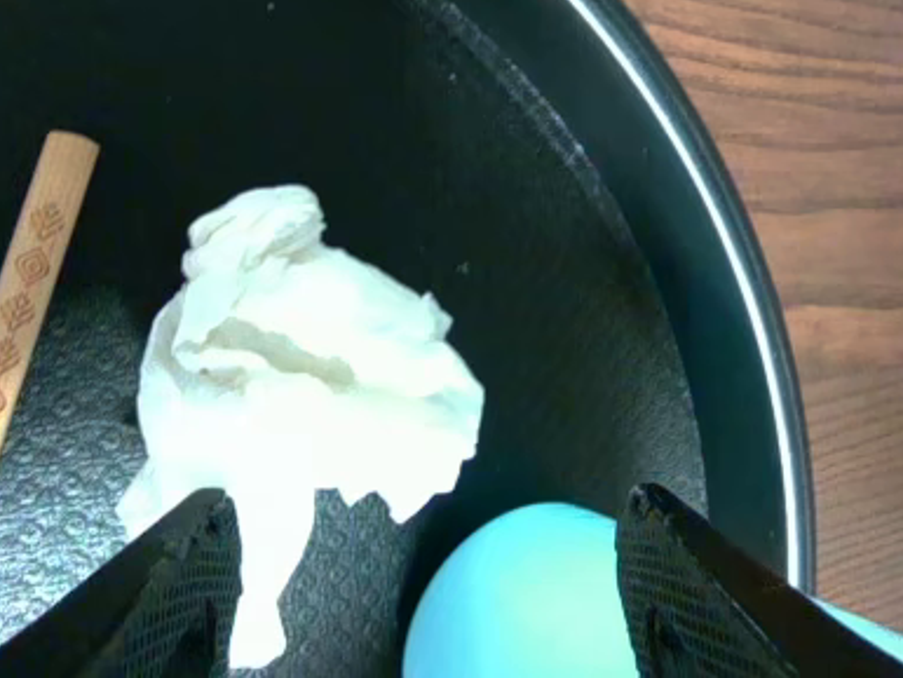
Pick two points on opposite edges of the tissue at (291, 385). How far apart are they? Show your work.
Real size: about 5.3 cm
Endpoints: (144, 529), (397, 284)
Size in pixels = sqrt((397 - 144)^2 + (529 - 284)^2) = 352 px
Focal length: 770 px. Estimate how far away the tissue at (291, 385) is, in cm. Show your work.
Distance from the camera = focal length * real size / size in pixels = 770 * 5.3 / 352 = 11.6 cm
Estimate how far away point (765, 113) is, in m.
0.197
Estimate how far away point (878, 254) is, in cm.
22.2
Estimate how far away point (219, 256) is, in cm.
11.4
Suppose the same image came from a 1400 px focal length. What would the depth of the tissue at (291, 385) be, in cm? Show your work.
Distance from the camera = focal length * real size / size in pixels = 1400 * 5.3 / 352 = 21.1 cm
